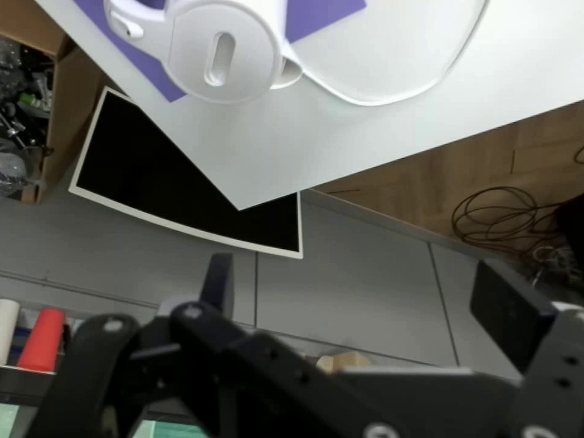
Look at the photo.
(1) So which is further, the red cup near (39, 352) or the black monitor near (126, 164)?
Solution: black monitor
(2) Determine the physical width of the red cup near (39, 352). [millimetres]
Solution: 72
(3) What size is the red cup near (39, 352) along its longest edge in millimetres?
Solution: 159
